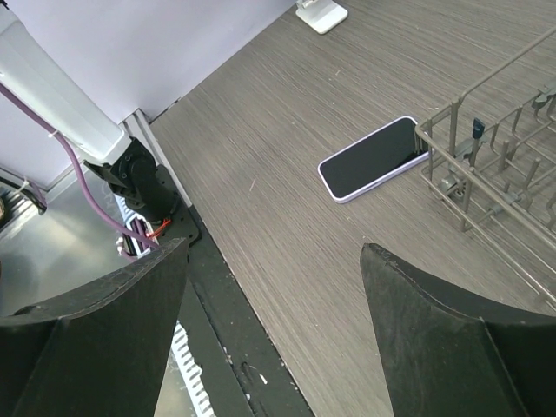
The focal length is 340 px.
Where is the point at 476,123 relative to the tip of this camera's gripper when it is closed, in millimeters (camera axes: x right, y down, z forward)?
(183, -95, 159)

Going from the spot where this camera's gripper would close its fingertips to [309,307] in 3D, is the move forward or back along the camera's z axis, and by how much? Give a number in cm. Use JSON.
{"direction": "forward", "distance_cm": 27.1}

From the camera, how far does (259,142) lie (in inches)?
22.73

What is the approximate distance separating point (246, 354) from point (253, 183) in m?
0.251

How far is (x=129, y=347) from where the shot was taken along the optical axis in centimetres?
9.2

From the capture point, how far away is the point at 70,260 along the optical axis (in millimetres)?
632

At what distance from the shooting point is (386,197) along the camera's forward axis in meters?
0.445

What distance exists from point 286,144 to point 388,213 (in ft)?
0.674

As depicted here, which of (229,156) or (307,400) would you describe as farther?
(229,156)

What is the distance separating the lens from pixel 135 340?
9.7cm

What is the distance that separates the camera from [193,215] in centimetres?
56.4

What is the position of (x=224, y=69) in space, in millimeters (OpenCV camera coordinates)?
(-114, -289, 708)

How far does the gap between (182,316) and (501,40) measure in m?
0.603

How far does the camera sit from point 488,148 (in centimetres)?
42.2

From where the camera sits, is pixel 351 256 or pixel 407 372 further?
pixel 351 256

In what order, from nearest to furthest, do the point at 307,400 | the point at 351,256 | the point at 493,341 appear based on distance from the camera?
the point at 493,341 < the point at 307,400 < the point at 351,256

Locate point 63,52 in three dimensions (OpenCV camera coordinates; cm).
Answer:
(-40.4, -29.2, 63.2)

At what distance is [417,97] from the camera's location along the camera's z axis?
0.494 metres

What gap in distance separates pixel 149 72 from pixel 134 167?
0.356 meters

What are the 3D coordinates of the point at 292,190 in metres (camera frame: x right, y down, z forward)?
(0.019, -0.026, 0.508)

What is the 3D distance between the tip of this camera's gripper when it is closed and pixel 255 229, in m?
0.355

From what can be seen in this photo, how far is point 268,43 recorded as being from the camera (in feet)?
2.257

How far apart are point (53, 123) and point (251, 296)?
12.72 inches

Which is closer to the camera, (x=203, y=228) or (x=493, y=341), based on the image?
(x=493, y=341)

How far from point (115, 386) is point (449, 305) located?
0.084 metres

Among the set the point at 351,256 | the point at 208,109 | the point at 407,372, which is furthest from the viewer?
the point at 208,109

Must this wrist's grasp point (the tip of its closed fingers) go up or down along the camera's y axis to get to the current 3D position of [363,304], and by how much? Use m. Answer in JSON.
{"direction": "down", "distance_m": 0.095}
